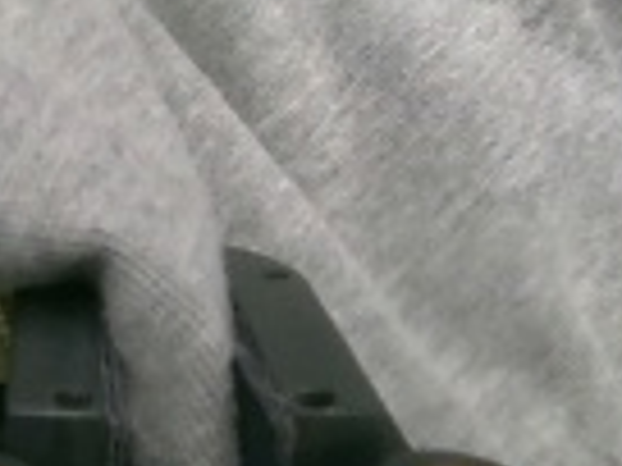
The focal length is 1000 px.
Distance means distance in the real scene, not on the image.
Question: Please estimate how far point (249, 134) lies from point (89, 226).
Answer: 27 millimetres

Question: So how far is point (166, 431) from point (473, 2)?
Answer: 76 millimetres

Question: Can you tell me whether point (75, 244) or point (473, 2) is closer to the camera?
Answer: point (75, 244)

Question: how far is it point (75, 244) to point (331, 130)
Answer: 43 millimetres

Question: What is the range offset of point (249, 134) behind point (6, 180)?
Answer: 26 millimetres

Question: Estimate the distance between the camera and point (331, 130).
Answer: 117 millimetres

